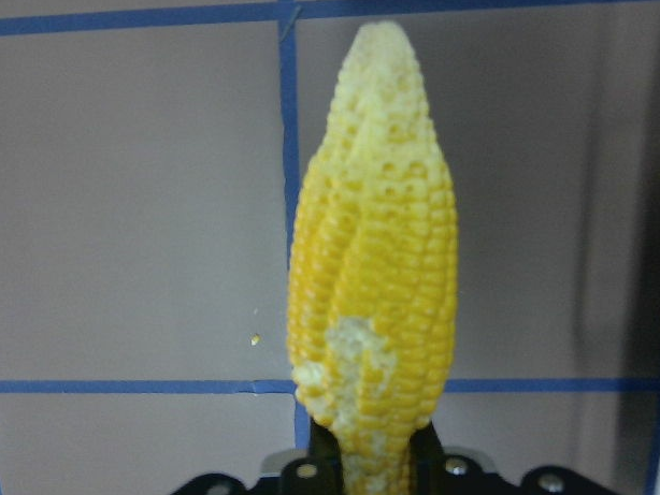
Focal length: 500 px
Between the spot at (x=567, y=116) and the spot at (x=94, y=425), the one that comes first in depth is the spot at (x=567, y=116).
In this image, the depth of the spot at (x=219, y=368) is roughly 36.7 centimetres.
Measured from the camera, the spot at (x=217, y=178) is 33.6 centimetres away.
